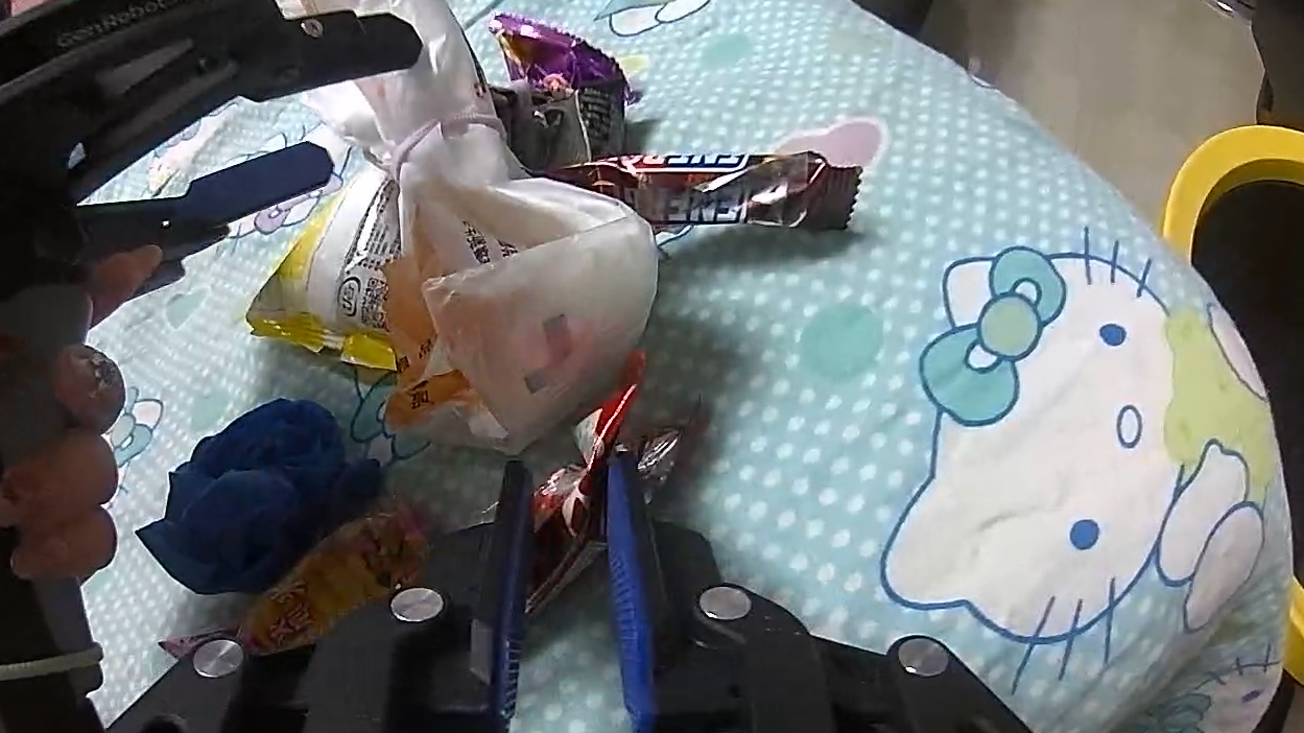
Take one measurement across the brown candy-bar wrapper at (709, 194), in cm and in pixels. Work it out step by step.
Real size ≈ 1.7 cm
Edge pixels: (709, 156), (709, 226)
Size in the image = 226 - 156 = 70 px
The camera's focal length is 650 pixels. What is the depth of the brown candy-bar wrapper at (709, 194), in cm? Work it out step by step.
Distance = focal length × real size / size in the image = 650 × 1.7 / 70 = 15.8 cm
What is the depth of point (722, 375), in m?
0.146
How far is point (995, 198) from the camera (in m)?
0.142
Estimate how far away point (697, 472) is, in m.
0.134
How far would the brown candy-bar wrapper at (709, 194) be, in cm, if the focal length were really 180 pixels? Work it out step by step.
Distance = focal length × real size / size in the image = 180 × 1.7 / 70 = 4.4 cm
